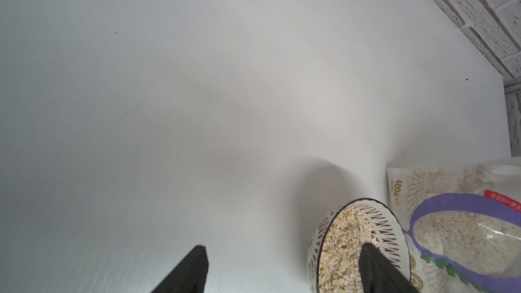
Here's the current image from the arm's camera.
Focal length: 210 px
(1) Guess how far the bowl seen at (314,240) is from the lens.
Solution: Maybe 181 mm.
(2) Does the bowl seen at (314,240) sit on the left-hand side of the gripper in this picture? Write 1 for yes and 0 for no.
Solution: 0
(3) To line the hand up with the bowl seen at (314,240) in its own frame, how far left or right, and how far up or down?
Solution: Go 24 mm right and 73 mm down.
